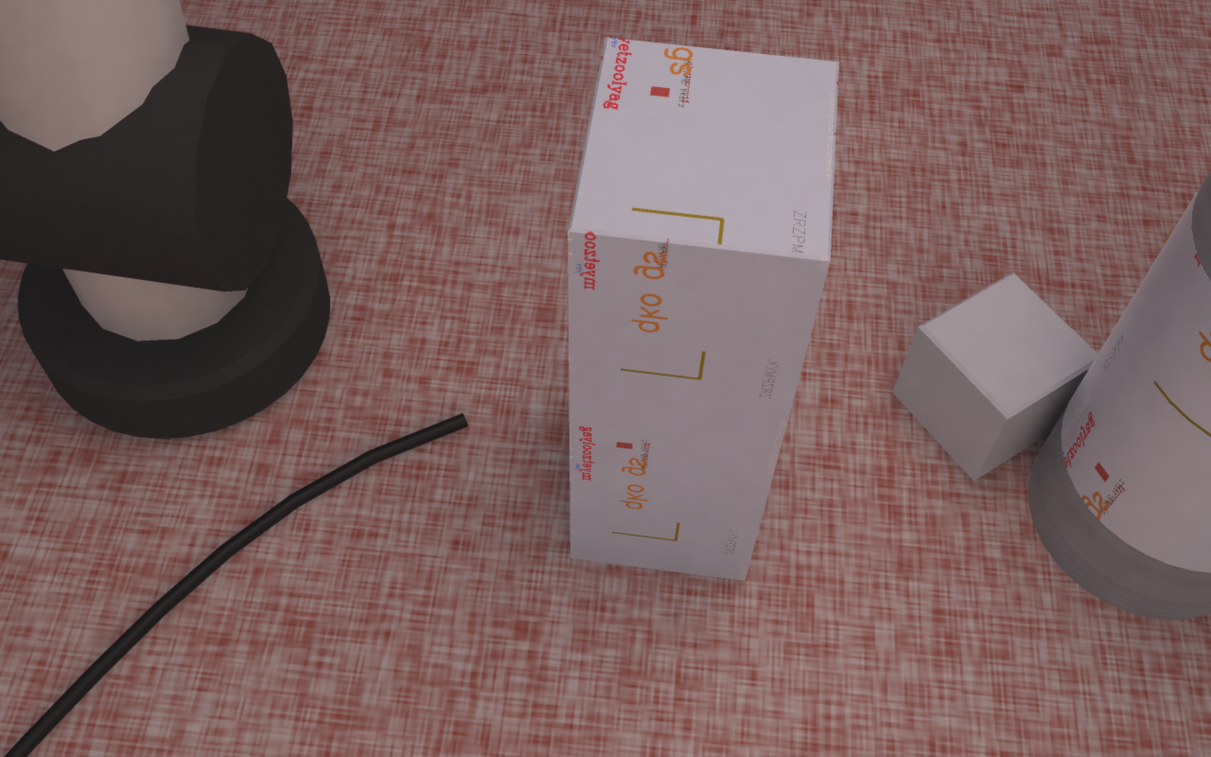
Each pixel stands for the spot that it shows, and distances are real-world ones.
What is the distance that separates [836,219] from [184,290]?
27.7cm

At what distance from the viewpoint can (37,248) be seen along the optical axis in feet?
1.37

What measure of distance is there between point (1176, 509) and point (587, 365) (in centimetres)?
19.8

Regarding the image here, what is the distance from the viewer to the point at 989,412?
0.46 meters

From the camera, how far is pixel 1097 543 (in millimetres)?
443

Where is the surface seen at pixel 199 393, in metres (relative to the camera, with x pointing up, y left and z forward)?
(-0.005, 0.150, 0.468)

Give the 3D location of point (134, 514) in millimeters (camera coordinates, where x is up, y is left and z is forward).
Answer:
(-51, 176, 474)

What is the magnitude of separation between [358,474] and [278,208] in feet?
0.34

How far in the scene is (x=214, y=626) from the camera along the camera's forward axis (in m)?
0.45

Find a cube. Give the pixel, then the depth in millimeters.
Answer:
[992, 374], 458 millimeters

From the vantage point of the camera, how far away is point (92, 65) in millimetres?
375

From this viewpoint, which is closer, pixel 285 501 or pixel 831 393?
pixel 285 501

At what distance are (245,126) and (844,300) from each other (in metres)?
0.25

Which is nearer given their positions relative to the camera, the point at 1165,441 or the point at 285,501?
the point at 1165,441

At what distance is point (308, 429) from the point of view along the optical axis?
49.6cm

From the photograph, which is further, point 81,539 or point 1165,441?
point 81,539

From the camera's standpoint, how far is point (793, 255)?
1.012 feet

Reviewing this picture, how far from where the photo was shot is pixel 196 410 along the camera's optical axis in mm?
476
